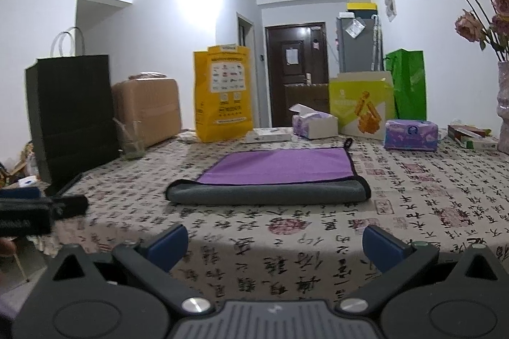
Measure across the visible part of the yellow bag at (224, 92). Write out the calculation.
Real size ≈ 18.6 cm
Edges: (194, 95), (250, 91)
Size in the image = √((250 - 194)² + (95 - 91)²) = 56 px
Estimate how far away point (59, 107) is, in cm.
49.8
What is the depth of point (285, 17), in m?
4.583
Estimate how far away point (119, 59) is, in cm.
315.2
